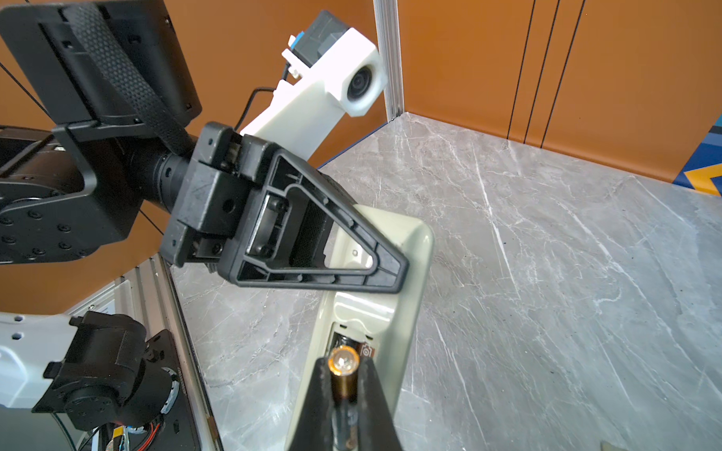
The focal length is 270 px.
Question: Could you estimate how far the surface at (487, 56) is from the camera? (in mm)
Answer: Measured from the camera, the surface at (487, 56) is 571 millimeters away.

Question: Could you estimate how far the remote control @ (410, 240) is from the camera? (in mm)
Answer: Measured from the camera, the remote control @ (410, 240) is 123 millimeters away.

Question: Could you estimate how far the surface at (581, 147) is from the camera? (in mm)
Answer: Measured from the camera, the surface at (581, 147) is 533 millimeters away.

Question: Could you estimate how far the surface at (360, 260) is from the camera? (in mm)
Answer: Measured from the camera, the surface at (360, 260) is 128 millimeters away.

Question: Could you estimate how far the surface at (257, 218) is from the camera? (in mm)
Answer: Measured from the camera, the surface at (257, 218) is 124 millimeters away.

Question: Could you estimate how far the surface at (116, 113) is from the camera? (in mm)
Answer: Measured from the camera, the surface at (116, 113) is 134 millimeters away.

